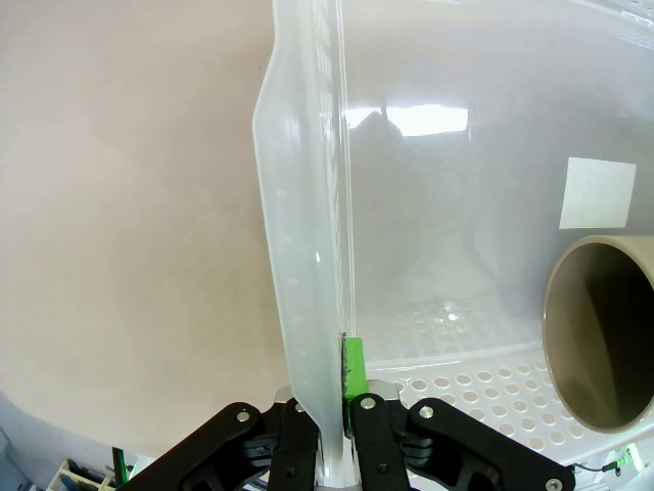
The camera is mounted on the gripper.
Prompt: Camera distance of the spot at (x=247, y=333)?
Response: 218 millimetres.

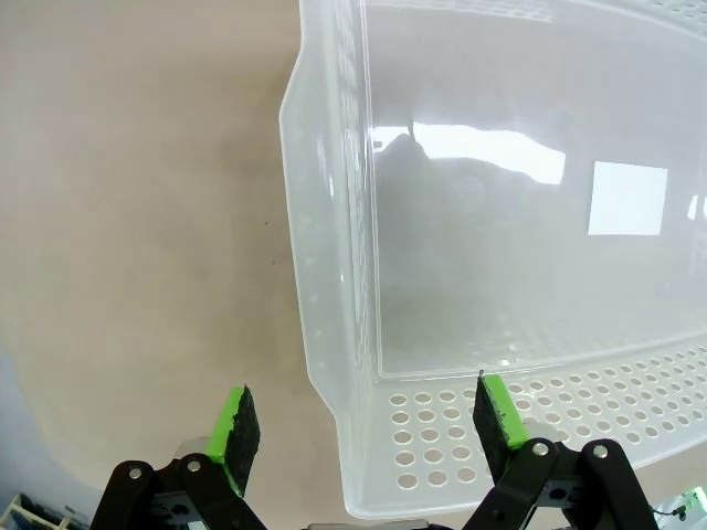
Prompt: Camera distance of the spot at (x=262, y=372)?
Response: 202 millimetres.

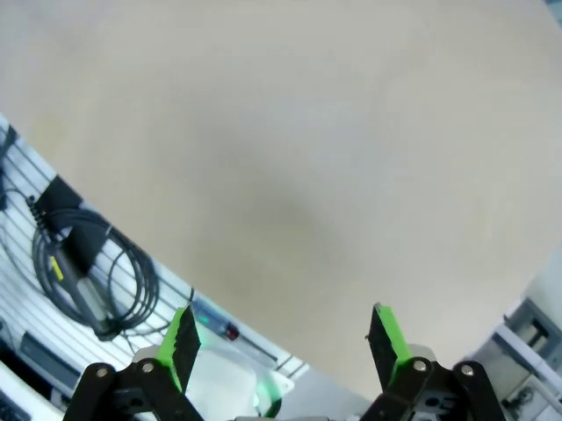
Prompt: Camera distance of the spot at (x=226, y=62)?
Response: 261 millimetres.

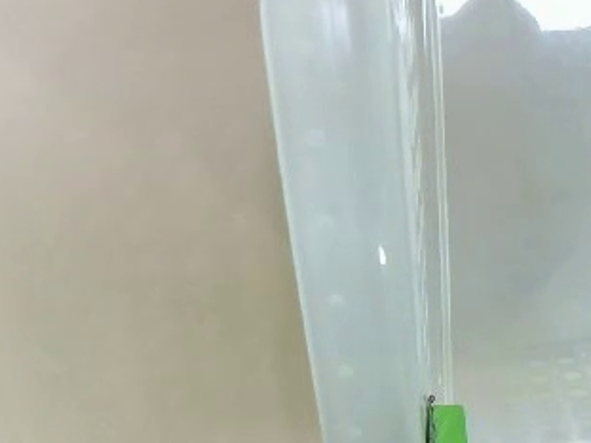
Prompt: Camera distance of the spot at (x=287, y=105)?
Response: 72 millimetres.

